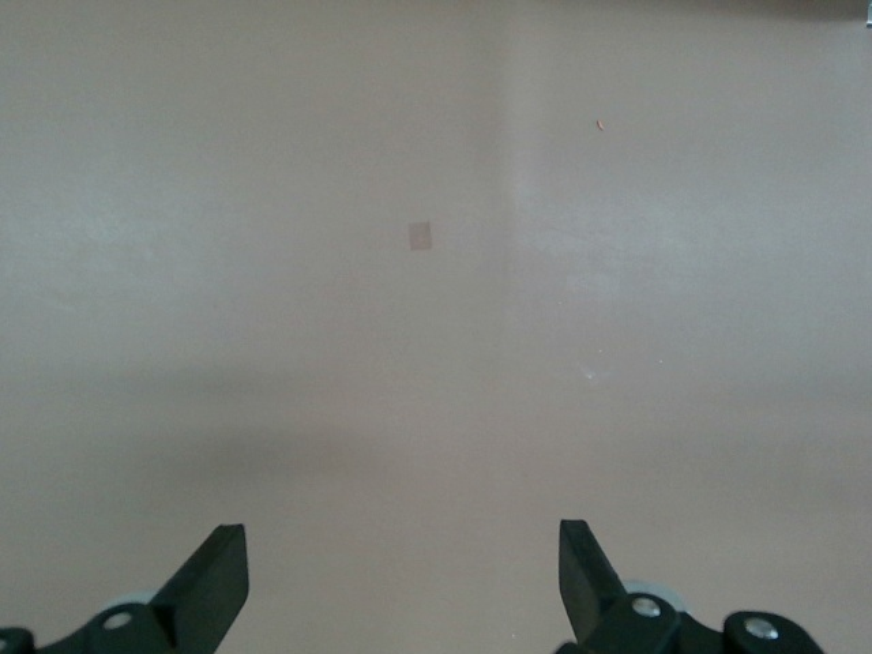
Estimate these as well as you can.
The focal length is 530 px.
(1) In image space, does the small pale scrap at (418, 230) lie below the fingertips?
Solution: no
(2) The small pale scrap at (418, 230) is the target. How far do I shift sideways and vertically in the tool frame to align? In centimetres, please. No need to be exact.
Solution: 1 centimetre left, 14 centimetres up
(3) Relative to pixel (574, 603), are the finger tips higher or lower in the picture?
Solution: higher
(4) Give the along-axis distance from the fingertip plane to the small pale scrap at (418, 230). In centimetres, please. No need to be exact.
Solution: 42 centimetres
